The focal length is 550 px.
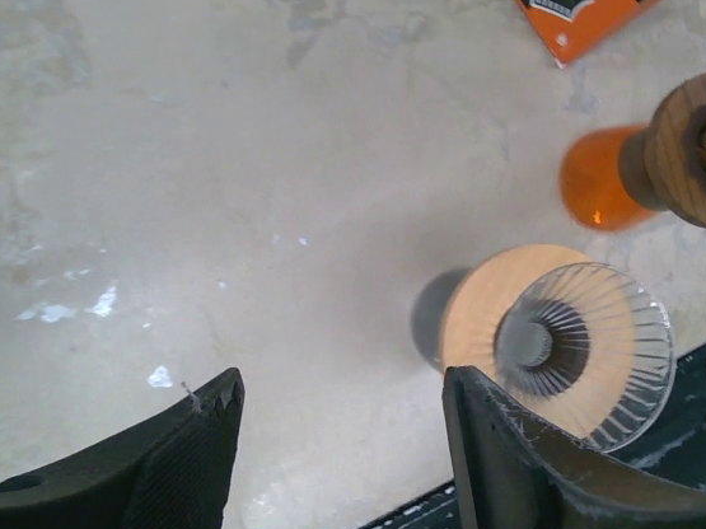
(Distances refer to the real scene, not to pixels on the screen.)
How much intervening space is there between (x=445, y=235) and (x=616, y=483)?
1.276 feet

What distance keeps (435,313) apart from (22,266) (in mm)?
317

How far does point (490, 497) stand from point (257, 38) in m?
0.413

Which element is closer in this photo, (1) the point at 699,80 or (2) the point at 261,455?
(1) the point at 699,80

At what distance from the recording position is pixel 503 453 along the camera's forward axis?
10.1cm

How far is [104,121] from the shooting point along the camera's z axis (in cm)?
42.6

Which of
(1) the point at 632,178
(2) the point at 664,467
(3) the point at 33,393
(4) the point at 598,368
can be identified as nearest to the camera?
(4) the point at 598,368

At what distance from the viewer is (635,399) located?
0.965 ft

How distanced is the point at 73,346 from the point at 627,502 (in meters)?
0.432

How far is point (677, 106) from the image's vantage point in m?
0.329

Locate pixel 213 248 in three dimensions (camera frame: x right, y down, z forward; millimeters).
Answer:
(-108, -12, 432)

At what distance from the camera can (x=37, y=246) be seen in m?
0.417

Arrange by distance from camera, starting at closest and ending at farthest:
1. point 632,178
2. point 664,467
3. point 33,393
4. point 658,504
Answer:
point 658,504 < point 632,178 < point 33,393 < point 664,467

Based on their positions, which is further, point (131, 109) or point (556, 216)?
point (556, 216)

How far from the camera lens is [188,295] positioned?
42.9cm

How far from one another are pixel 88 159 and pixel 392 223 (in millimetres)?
237

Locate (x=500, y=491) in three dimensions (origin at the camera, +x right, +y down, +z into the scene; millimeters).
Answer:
(29, 44, 104)

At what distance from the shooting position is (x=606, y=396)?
313mm

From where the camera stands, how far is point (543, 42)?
1.541 ft

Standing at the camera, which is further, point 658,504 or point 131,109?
point 131,109

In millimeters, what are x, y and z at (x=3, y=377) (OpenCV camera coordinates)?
(-257, 83, 411)

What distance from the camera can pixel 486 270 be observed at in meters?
0.310

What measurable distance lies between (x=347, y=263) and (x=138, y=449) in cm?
35.6
